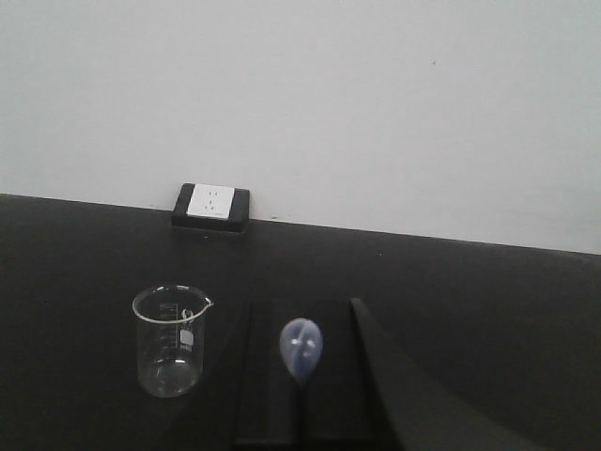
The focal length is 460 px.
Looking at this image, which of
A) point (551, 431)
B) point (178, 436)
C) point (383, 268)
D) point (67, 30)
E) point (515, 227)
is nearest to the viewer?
point (178, 436)

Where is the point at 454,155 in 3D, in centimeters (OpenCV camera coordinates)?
(32.2, -11.6, 96.1)

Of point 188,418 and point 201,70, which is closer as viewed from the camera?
point 188,418

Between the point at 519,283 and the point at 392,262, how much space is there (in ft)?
0.746

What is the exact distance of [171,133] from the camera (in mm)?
975

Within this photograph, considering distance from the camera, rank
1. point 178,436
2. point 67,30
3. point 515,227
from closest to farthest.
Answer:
point 178,436 → point 67,30 → point 515,227

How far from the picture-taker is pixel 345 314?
113 millimetres

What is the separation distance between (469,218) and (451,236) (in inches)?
2.13

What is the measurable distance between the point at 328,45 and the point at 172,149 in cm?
38.8

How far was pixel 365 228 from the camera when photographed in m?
1.025

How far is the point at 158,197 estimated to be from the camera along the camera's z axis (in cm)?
102.4

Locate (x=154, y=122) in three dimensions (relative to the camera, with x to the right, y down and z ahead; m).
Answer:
(-0.303, -0.185, 0.968)

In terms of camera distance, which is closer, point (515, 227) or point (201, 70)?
point (201, 70)

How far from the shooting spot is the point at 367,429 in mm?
79

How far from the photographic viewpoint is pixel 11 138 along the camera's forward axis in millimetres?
994

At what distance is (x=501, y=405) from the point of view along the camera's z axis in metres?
0.524

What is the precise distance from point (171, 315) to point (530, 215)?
0.803m

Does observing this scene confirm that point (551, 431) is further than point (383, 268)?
No

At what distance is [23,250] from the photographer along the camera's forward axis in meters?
0.782

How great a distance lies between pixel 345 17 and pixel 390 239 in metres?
0.453

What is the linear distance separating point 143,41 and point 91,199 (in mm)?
364

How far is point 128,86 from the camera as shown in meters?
0.947

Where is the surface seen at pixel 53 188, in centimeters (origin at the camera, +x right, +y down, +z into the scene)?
(-54.1, -5.0, 102.7)
